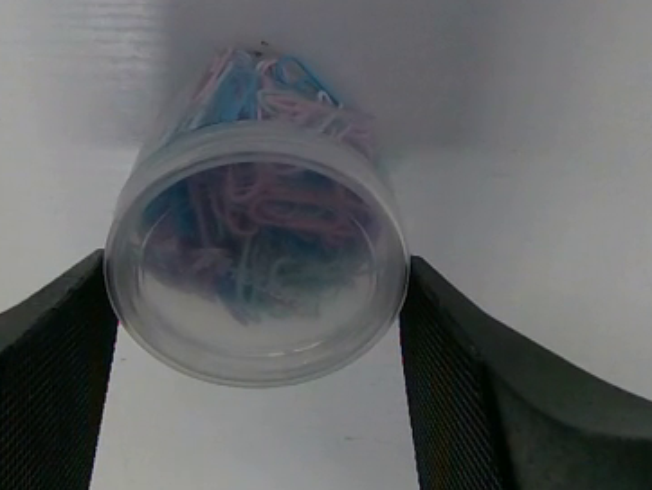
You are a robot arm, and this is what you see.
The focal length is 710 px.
point (173, 476) distance from lens: 25.8 cm
point (71, 179) depth (from camera): 18.3 cm
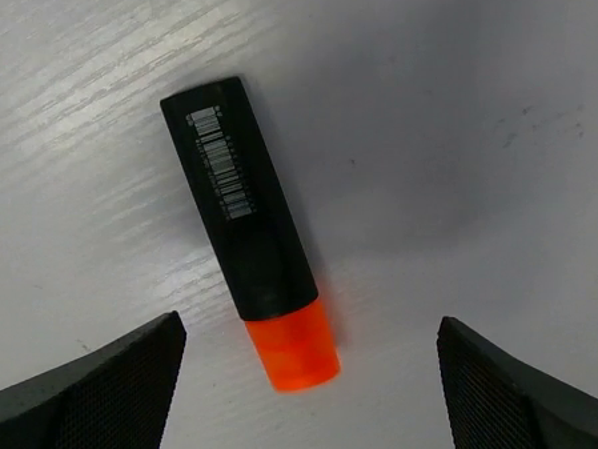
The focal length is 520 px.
point (4, 200) distance from lens: 16.8 cm
point (220, 15) depth (from camera): 14.7 cm
